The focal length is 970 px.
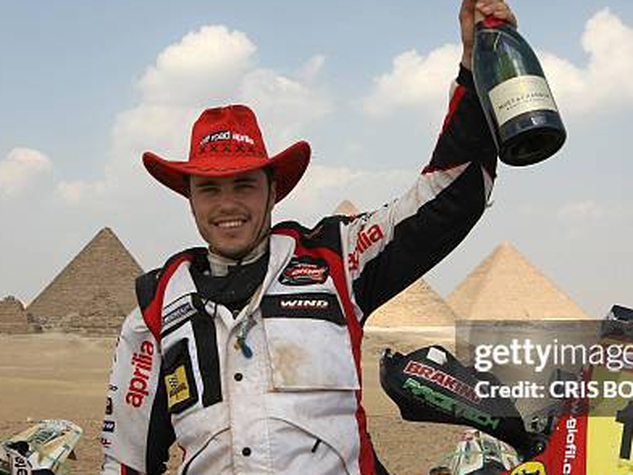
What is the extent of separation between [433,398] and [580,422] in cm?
37

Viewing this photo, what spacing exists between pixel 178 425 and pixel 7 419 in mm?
13996

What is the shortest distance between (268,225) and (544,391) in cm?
101

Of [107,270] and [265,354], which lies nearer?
[265,354]

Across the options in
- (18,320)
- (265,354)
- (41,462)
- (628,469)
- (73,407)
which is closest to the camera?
(628,469)

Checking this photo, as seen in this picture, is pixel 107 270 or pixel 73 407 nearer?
pixel 73 407

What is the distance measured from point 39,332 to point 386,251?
5117cm

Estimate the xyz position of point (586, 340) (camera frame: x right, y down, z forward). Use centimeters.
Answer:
(75, 28, 265)

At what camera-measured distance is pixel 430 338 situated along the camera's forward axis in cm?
6043

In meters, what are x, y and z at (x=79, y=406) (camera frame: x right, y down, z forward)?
(-4.42, 3.16, 18.33)

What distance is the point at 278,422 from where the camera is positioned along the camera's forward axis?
2.43m

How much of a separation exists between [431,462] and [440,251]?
24.8 feet

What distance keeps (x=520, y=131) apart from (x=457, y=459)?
1.78m

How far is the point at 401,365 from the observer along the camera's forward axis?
2445 millimetres

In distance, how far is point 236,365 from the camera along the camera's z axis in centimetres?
251

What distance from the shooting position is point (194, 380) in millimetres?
2551

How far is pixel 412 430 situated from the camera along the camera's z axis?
1226 centimetres

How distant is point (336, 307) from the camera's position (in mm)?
2575

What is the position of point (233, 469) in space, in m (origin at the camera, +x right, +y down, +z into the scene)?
(-0.21, 0.58, 2.44)

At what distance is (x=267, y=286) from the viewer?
256 centimetres

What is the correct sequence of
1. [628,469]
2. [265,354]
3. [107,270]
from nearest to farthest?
1. [628,469]
2. [265,354]
3. [107,270]

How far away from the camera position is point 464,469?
3617mm

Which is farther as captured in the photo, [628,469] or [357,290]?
[357,290]
